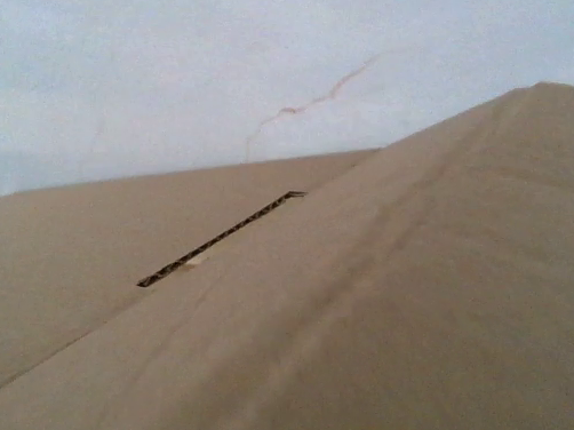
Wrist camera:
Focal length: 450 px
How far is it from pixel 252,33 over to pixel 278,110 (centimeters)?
3.9 centimeters
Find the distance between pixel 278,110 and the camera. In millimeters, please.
205 millimeters
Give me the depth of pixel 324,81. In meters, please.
0.190 meters
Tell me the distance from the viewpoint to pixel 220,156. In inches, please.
9.0 inches
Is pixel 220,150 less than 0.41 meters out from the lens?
yes
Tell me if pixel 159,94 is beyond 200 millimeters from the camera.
yes
